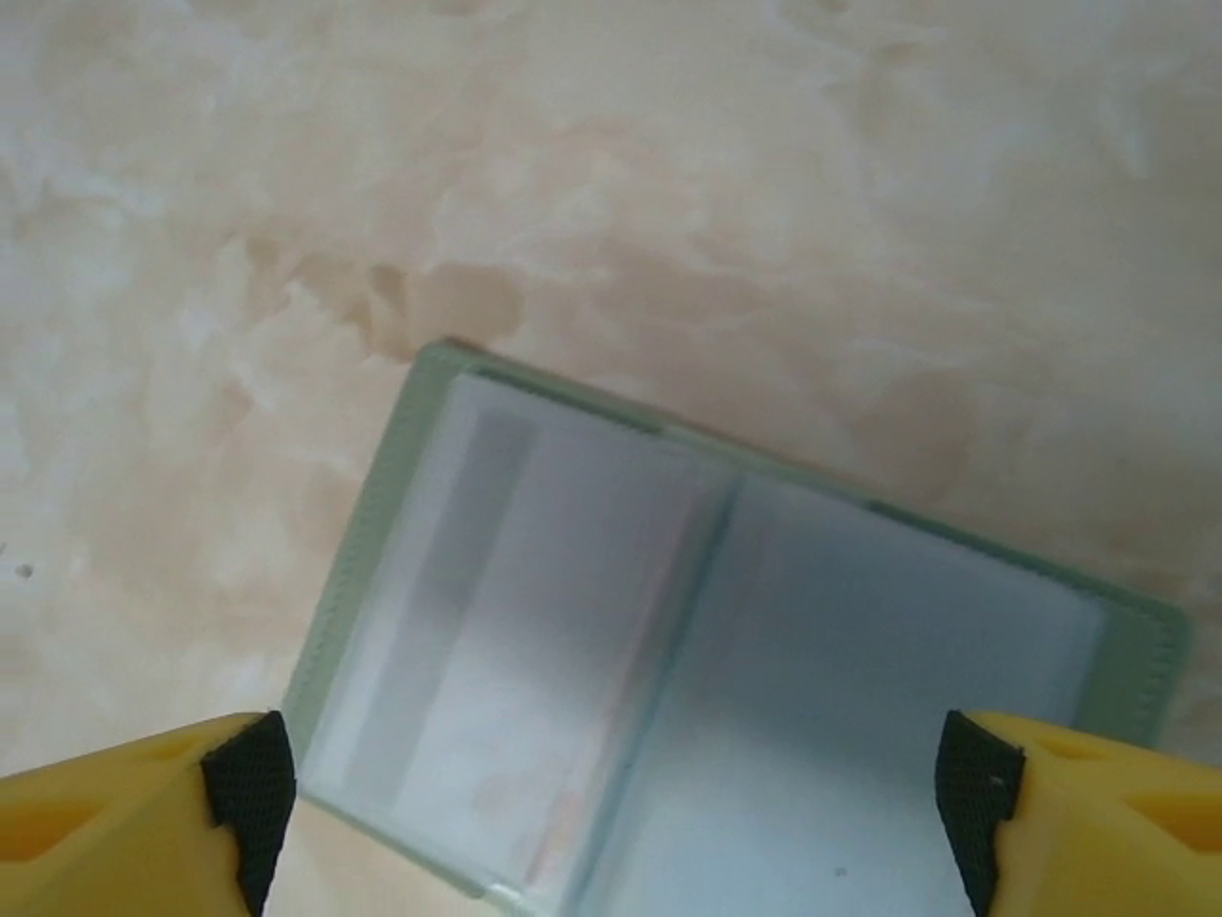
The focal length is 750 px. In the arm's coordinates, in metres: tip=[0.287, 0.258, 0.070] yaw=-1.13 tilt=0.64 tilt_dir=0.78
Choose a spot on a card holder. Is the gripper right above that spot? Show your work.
Card holder: pixel (764, 650)
Going straight down, the gripper lands at: (682, 687)
Gap right in the picture ~ 0.015 m
Gap up in the picture ~ 0.007 m
Picture right, in the arm's axes = (cos(yaw), sin(yaw)) = (cos(-1.13), sin(-1.13)) = (0.427, -0.904)
Picture up, in the arm's axes = (-sin(yaw), cos(yaw)) = (0.904, 0.427)
Move = gap right * picture right + gap up * picture up = 0.015 * (0.427, -0.904) + 0.007 * (0.904, 0.427) = (0.013, -0.011) m
Goal = tip + move = (0.287, 0.258) + (0.013, -0.011) = (0.300, 0.247) m
Distance to move = sqrt(0.013**2 + (-0.011)**2) = 0.017 m
Lined up (within 0.02 m)? 0.017 < 0.02, so yes
